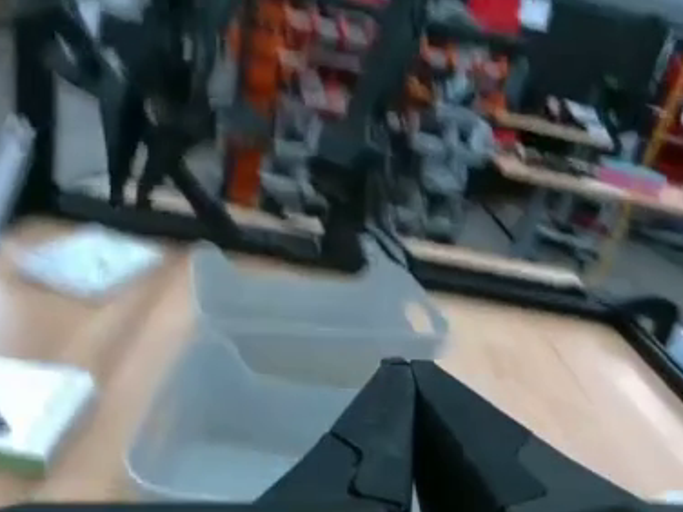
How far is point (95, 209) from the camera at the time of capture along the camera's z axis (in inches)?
27.30

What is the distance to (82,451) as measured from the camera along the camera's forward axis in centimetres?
36.2

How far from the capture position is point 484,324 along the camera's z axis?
2.176 feet

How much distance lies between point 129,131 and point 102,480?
254mm

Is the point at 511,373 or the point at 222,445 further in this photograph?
the point at 511,373

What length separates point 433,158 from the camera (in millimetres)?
2189

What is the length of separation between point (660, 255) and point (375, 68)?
12.814 feet

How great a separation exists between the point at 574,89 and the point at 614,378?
3.48 m

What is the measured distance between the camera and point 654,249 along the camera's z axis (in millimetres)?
3848

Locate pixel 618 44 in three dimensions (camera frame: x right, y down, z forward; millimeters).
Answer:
(1696, -1292, 3625)

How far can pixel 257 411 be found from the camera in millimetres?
385

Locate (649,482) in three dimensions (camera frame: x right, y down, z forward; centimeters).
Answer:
(24.3, 17.9, 45.1)

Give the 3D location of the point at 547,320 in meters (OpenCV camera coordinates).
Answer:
(0.253, 0.080, 0.715)

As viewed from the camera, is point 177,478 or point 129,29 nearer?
point 177,478

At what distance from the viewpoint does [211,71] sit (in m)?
0.45

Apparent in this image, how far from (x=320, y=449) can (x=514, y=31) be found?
2.37 meters

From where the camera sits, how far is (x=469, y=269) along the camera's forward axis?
77.8cm

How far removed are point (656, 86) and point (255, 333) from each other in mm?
3964

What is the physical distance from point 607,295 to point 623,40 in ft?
11.29

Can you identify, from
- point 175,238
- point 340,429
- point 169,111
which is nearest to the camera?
point 340,429

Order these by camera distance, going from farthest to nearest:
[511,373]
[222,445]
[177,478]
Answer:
1. [511,373]
2. [222,445]
3. [177,478]

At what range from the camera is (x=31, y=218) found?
0.67 meters

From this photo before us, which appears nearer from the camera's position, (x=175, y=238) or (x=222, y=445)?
(x=222, y=445)
